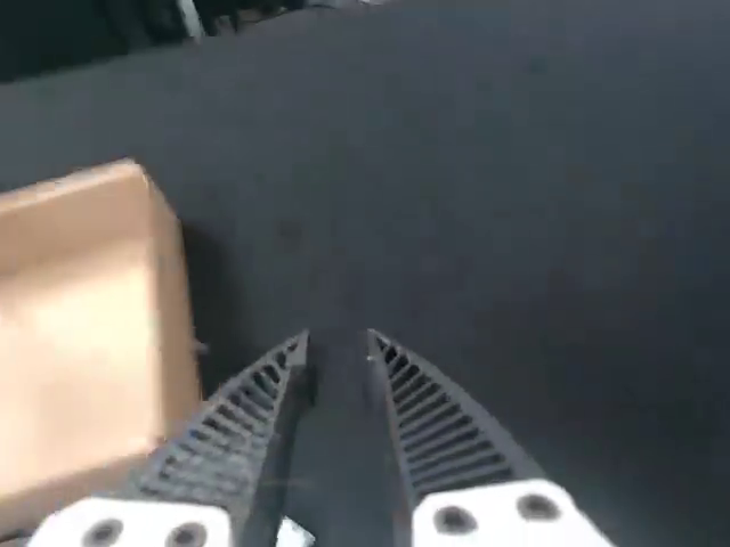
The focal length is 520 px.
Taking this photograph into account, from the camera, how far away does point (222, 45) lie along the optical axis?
346 mm

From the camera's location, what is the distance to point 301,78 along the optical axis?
12.82 inches

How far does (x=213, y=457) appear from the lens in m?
0.091

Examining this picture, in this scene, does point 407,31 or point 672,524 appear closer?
point 672,524

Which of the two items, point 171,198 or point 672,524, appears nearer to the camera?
point 672,524

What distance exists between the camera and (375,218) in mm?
274

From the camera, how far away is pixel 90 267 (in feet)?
0.880

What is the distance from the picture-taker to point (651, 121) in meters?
0.282

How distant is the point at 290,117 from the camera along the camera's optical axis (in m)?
0.312

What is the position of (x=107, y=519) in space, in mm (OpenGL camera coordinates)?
(-36, -37, -75)

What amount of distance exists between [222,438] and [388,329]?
0.511 feet

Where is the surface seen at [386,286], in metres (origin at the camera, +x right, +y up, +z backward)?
(0.014, -0.009, -0.256)

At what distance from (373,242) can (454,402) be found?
0.172 metres

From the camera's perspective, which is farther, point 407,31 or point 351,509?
point 407,31

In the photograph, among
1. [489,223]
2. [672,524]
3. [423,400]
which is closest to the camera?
[423,400]

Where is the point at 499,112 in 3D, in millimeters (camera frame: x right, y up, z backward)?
(81, 89, -297)

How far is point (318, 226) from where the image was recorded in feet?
0.906

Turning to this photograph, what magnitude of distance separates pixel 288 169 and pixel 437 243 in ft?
0.319

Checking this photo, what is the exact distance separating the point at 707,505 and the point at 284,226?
0.224 metres

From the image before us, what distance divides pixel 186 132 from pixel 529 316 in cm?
22.5

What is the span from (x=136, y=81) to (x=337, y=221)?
177 mm

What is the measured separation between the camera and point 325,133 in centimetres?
30.4

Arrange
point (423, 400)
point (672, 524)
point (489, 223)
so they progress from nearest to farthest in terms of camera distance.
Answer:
point (423, 400)
point (672, 524)
point (489, 223)
